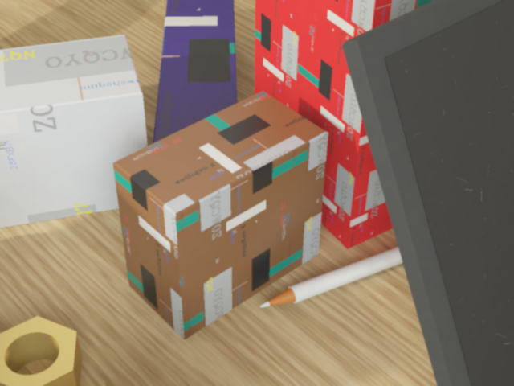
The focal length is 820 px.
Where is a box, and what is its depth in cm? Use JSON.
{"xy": [221, 210], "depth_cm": 37.4}
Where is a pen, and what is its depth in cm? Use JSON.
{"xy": [337, 277], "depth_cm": 43.2}
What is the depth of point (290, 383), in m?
0.39
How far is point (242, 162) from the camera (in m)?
0.38
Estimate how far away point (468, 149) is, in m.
0.29
